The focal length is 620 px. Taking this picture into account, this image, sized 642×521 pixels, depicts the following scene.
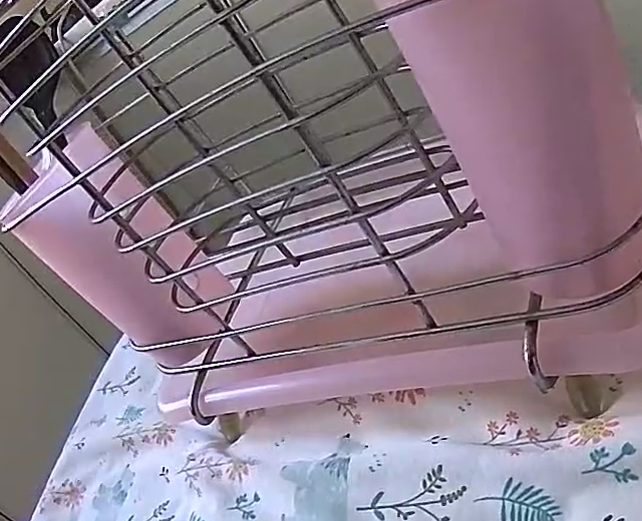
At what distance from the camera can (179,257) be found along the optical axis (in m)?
0.30

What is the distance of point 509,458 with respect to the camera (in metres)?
0.21

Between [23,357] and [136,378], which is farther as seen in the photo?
[23,357]

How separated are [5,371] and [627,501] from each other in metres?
0.96

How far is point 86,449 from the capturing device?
390 millimetres

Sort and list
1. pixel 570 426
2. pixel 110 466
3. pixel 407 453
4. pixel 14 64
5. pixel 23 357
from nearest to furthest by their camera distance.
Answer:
pixel 570 426
pixel 407 453
pixel 14 64
pixel 110 466
pixel 23 357

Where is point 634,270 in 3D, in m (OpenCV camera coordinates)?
(0.101, 0.000, 0.184)

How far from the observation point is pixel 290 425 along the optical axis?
0.959ft

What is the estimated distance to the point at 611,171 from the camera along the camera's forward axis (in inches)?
6.45

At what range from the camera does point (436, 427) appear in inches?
9.48

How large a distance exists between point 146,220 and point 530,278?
0.18 m

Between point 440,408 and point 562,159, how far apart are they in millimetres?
123

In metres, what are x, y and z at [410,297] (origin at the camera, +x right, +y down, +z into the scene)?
(0.032, 0.013, 0.218)

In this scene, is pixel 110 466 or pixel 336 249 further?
pixel 110 466

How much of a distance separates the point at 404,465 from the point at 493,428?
0.124 ft

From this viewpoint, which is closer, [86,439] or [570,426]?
[570,426]

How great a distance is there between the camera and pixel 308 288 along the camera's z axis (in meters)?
0.30

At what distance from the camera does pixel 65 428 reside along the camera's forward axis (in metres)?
0.97

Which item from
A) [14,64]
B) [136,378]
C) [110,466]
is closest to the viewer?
[14,64]

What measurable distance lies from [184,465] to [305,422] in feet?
0.26

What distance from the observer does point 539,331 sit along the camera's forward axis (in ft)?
0.66

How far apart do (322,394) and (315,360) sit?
15 mm

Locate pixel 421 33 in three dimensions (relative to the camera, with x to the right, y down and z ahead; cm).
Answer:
(2.2, -5.8, 14.8)
